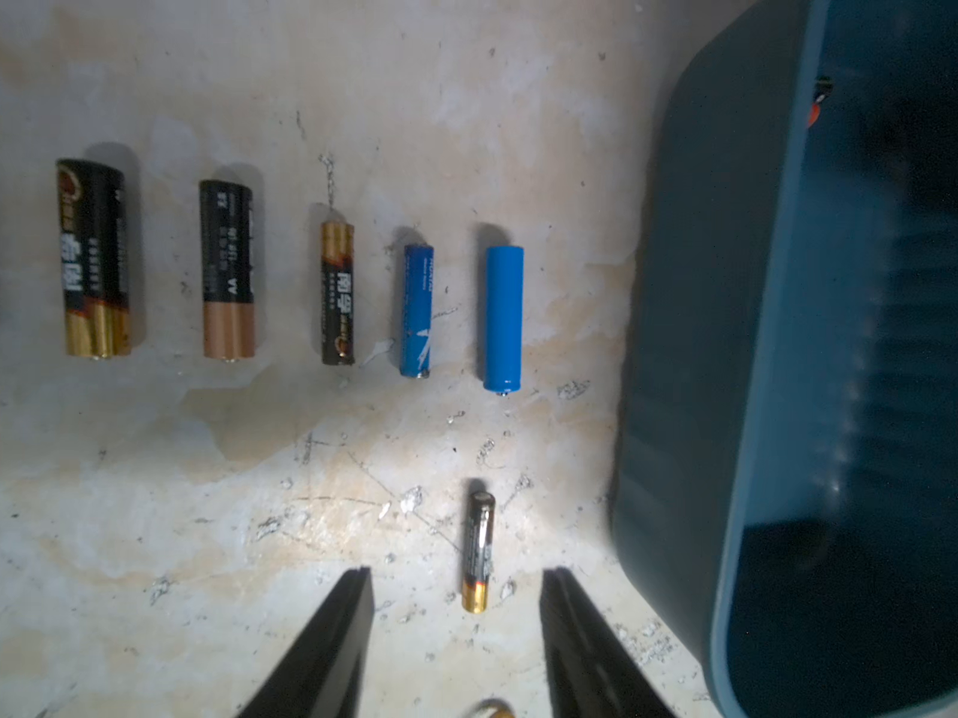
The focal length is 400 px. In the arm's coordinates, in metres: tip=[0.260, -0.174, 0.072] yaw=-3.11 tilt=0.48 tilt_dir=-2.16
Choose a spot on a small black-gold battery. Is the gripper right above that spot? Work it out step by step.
Small black-gold battery: pixel (479, 545)
Going straight down, the gripper lands at: (422, 487)
Offset right in the image ≈ 0.020 m
Offset up in the image ≈ -0.021 m
Image right, in the arm's axes = (cos(yaw), sin(yaw)) = (cos(-3.11), sin(-3.11)) = (-1.000, -0.032)
Image up, in the arm's axes = (-sin(yaw), cos(yaw)) = (0.032, -1.000)
Move = offset right × image right + offset up × image up = 0.020 × (-1.000, -0.032) + (-0.021) × (0.032, -1.000) = (-0.021, 0.020) m
Goal = tip + move = (0.260, -0.174) + (-0.021, 0.020) = (0.239, -0.154) m
Length of the move = √((-0.021)² + 0.020²) = 0.029 m
Lined up (within 0.02 m)? 0.029 ≥ 0.02, so no
